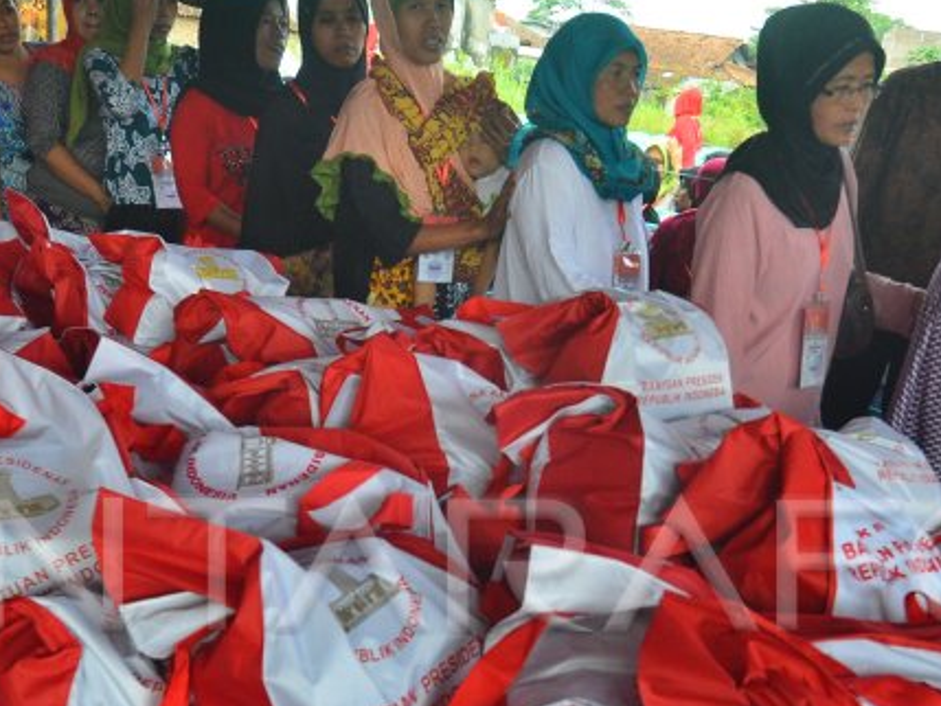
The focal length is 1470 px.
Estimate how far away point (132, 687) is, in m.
1.308
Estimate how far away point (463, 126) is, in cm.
283.7
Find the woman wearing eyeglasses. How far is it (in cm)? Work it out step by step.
Pixel: (792, 213)
Edge pixels: (773, 408), (819, 3)
Size in the image = sqrt((819 - 773)^2 + (408 - 3)^2) = 408 px
Physical size ≈ 64.7 cm
Depth = focal length * physical size / size in the image = 1470 * 64.7 / 408 = 233.1 cm
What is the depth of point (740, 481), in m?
1.450
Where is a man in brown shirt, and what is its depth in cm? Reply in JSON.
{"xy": [926, 167], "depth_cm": 314.0}
